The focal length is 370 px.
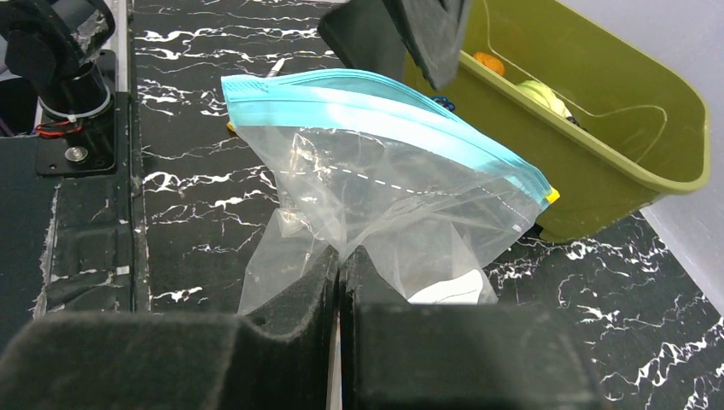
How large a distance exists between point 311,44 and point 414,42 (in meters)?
0.483

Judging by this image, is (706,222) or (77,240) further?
(706,222)

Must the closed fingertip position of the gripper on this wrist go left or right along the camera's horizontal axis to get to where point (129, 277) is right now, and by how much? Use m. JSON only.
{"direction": "left", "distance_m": 0.210}

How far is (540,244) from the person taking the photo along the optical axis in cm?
49.9

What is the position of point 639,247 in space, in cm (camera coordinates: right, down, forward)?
(41.5, 5.8, 54.9)

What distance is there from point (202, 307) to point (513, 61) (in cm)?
59.0

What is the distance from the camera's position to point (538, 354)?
0.031 m

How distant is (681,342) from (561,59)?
43.0 centimetres

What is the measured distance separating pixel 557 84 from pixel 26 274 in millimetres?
721

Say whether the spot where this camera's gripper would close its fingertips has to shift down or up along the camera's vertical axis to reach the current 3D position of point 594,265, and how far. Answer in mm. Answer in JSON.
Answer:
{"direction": "down", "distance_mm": 60}

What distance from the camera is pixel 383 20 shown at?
9.82 inches

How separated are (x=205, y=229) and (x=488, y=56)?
19.97 inches

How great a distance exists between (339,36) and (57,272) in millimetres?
322

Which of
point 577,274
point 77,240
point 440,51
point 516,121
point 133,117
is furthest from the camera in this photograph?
point 577,274

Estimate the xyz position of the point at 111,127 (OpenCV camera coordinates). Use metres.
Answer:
(-0.285, -0.092, 0.417)

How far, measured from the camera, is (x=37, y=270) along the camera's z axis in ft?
1.066

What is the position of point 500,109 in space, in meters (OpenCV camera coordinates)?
(0.151, -0.108, 0.402)

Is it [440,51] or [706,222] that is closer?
[440,51]

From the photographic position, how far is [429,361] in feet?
0.102

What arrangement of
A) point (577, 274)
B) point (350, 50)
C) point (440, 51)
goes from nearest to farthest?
point (440, 51) → point (350, 50) → point (577, 274)

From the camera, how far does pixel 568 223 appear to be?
45.5cm

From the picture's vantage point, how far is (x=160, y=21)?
539mm

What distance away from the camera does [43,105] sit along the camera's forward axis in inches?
15.11

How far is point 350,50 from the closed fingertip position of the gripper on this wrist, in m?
0.154

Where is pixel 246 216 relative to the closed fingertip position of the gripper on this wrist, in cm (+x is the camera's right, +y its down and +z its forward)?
(-12.0, -0.9, 25.8)

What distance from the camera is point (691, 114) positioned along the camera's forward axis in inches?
18.85
